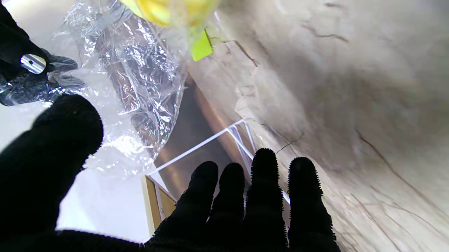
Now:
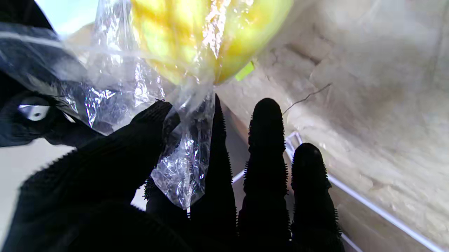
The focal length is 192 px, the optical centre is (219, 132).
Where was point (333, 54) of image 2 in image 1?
[267, 61]
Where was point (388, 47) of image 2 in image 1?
[299, 70]
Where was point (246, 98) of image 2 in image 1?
[209, 77]
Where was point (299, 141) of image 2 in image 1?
[245, 128]
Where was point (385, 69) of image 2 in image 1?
[297, 86]
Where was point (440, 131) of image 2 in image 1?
[326, 145]
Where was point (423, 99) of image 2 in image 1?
[318, 118]
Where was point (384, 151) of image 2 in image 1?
[296, 150]
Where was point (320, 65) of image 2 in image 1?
[258, 67]
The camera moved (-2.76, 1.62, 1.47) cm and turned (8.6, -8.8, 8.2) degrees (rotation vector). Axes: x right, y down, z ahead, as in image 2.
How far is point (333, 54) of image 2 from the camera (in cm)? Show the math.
Match in image 1: (267, 61)
Lens distortion: small
With the camera's turn undone = (267, 61) rotated by (-8.6, 8.8, -8.2) degrees = (288, 82)
Disparity in x = 288 − 333 = -45 px
Pixels from centre = 288 − 219 = 69 px
Depth = (focal length × move right − pixels from centre × move ahead) ÷ disparity = (192 × (-2.76) − 69 × 1.47) ÷ (-45) = (-529.92 − 101.43) ÷ (-45) = -631.35 ÷ (-45) = 14.0 cm
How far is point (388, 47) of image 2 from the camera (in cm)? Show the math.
Match in image 1: (299, 70)
Lens distortion: small
With the camera's turn undone = (299, 70) rotated by (-8.6, 8.8, -8.2) degrees = (324, 84)
Disparity in x = 324 − 388 = -64 px
Pixels from centre = 324 − 219 = 105 px
Depth = (focal length × move right − pixels from centre × move ahead) ÷ disparity = (192 × (-2.76) − 105 × 1.47) ÷ (-64) = (-529.92 − 154.35) ÷ (-64) = -684.27 ÷ (-64) = 10.7 cm
